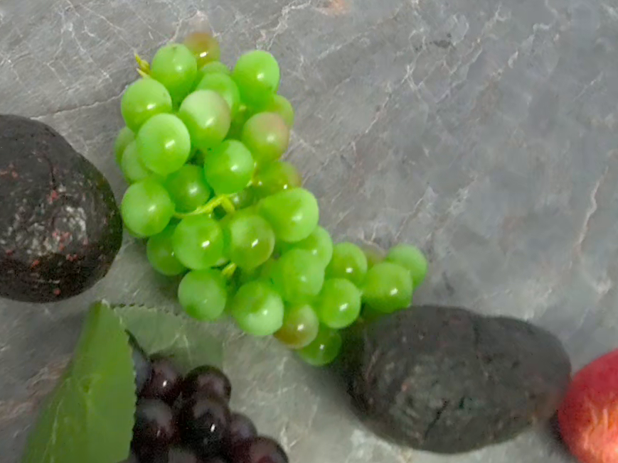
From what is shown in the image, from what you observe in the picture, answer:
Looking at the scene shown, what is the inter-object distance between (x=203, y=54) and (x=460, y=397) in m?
0.162

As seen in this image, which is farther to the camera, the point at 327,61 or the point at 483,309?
the point at 327,61

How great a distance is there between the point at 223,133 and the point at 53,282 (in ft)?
0.254

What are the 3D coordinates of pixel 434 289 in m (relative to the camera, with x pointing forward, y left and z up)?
(0.253, -0.055, -0.027)

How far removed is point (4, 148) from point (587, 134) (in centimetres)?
31.5

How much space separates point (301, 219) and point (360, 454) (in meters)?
0.099

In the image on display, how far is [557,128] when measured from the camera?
0.329 meters

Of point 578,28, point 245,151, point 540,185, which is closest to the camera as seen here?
point 245,151

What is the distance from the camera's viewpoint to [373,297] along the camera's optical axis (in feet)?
0.667

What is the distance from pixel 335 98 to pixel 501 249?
110 millimetres

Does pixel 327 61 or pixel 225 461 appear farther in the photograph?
pixel 327 61

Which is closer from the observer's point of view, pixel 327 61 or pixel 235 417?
pixel 235 417

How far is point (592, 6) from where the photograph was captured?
15.27 inches

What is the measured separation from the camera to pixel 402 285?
0.207 m

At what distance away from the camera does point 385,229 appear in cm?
25.6

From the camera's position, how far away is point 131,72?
234mm

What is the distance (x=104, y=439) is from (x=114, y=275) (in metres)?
0.091

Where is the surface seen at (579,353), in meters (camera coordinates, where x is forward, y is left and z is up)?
(0.270, -0.122, -0.057)

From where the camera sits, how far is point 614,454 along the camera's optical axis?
0.719 ft

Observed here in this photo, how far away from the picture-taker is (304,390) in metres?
0.206

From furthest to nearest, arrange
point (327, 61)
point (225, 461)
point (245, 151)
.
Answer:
point (327, 61) → point (245, 151) → point (225, 461)

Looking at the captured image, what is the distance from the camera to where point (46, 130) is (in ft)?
0.490

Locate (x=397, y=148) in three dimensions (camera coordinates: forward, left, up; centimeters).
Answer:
(27.9, -4.1, 3.9)
